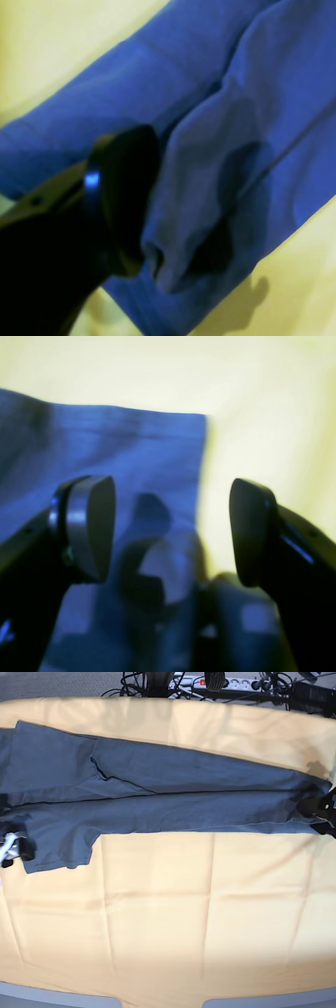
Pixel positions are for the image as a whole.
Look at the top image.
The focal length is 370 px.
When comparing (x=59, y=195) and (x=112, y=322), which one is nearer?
(x=59, y=195)

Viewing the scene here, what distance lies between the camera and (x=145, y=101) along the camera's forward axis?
0.145 meters

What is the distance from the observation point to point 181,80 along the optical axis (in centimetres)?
15.4

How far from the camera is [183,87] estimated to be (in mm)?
153

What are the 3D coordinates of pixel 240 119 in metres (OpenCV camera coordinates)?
(0.033, -0.022, 0.163)

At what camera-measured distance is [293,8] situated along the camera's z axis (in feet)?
0.554

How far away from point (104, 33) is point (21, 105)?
0.044 metres

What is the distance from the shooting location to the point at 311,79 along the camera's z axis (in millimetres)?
183

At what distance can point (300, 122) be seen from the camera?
0.185 m

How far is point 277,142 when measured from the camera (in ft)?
0.603

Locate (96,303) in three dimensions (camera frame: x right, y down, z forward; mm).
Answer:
(-31, 62, 179)

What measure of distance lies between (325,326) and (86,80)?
0.189m

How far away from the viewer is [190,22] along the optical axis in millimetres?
162

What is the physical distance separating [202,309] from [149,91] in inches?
4.31

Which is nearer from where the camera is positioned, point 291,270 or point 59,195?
point 59,195

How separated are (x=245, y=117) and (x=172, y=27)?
0.162 feet

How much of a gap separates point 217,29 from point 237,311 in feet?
0.475

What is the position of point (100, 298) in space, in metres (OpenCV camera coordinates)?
(-0.029, 0.060, 0.180)

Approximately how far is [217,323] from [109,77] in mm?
134

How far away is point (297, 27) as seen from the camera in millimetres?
174
